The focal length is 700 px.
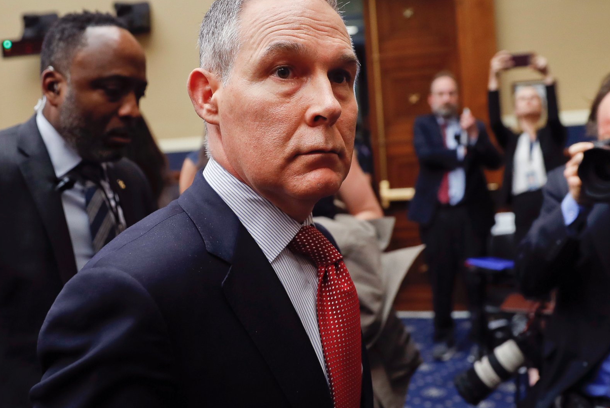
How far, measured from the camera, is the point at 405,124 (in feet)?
20.3

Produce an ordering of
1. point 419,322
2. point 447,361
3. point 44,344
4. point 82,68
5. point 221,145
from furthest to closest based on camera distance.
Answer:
point 419,322, point 447,361, point 82,68, point 221,145, point 44,344

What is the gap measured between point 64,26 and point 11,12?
571cm

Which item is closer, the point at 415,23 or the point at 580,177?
the point at 580,177

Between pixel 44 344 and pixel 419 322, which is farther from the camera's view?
pixel 419 322

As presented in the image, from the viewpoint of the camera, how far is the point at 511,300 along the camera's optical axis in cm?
330

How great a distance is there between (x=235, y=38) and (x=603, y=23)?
5.57 metres

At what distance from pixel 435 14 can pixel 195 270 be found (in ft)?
18.3

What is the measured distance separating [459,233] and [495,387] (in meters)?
2.79

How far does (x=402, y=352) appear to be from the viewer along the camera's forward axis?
1.77 metres

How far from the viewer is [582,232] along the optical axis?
6.09 ft

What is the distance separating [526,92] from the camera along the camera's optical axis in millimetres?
4596

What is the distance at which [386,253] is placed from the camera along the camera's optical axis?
1.95 m

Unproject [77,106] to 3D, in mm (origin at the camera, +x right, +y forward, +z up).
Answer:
(-536, 1618, 230)

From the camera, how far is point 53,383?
80cm

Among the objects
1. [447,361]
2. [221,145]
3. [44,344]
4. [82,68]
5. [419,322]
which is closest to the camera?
[44,344]

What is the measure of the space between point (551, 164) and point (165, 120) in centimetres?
368

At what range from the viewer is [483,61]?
587cm

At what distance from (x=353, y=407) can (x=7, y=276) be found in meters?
0.83

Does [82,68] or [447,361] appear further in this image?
[447,361]

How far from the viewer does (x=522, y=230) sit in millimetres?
3751

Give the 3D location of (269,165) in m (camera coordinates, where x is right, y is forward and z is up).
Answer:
(-0.05, 0.93, 0.05)

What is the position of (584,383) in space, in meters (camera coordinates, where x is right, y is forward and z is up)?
(0.71, 1.82, -0.46)
